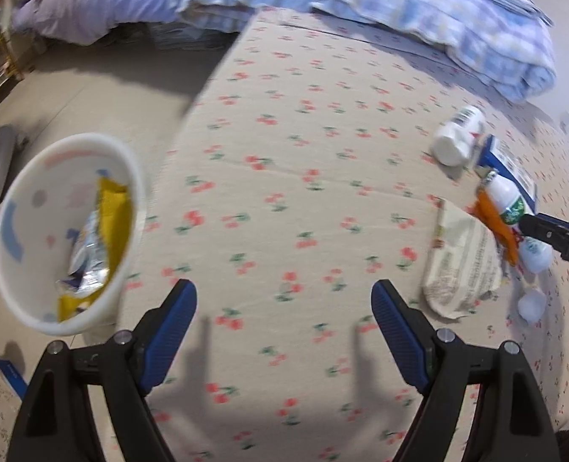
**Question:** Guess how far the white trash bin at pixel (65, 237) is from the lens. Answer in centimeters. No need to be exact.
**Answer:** It's about 25cm away.

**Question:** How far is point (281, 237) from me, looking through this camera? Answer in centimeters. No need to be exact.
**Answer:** Roughly 17cm from the viewpoint.

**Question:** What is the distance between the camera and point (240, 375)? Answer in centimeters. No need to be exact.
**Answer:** Approximately 13cm.

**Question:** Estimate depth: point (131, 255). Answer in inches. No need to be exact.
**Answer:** Point (131, 255) sits about 6in away.

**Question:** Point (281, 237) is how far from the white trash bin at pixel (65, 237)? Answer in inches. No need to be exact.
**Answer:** Approximately 12in.

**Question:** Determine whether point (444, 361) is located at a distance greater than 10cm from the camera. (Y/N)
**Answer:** N.

